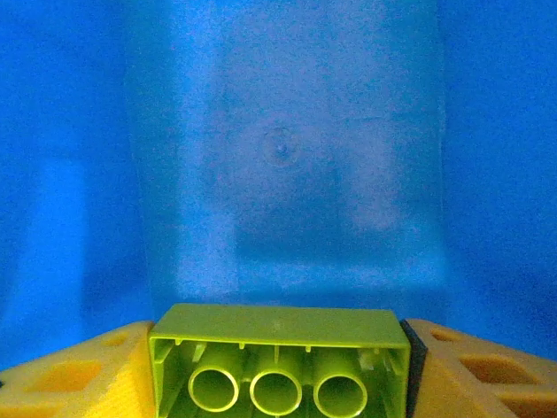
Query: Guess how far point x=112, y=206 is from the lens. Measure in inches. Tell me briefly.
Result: Measured from the camera, point x=112, y=206 is 5.2 in away.
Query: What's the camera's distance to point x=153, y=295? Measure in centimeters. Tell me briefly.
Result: The range from the camera to point x=153, y=295 is 15.3 cm.
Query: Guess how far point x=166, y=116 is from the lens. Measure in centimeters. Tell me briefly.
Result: Looking through the camera, point x=166, y=116 is about 14.7 cm away.
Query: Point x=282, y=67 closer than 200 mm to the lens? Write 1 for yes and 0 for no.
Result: 1
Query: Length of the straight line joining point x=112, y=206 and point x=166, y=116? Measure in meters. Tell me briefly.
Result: The distance separating point x=112, y=206 and point x=166, y=116 is roughly 0.044 m.
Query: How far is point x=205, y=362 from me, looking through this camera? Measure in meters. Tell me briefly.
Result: Point x=205, y=362 appears at a camera distance of 0.083 m.
